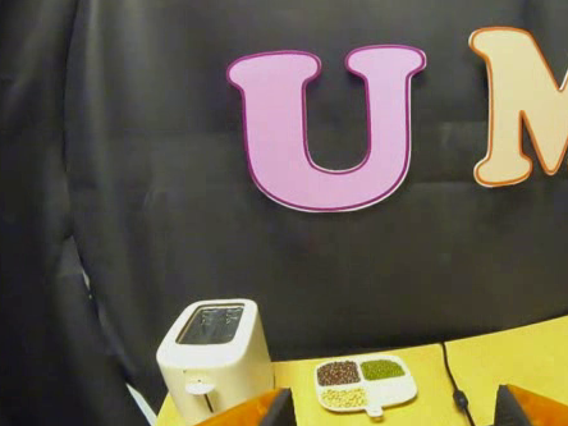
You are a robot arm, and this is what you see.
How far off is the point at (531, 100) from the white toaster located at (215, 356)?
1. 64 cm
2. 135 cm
1.

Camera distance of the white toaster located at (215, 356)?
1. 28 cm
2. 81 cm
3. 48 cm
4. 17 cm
3.

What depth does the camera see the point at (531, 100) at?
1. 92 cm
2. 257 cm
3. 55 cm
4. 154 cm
3.

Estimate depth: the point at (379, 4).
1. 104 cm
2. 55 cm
2.

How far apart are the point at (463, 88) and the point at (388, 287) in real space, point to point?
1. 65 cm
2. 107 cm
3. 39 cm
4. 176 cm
3.

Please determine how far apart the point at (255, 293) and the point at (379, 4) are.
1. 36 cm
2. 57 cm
2.

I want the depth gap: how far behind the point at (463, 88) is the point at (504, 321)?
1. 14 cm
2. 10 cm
2.

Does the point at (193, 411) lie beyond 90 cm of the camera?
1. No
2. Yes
1.

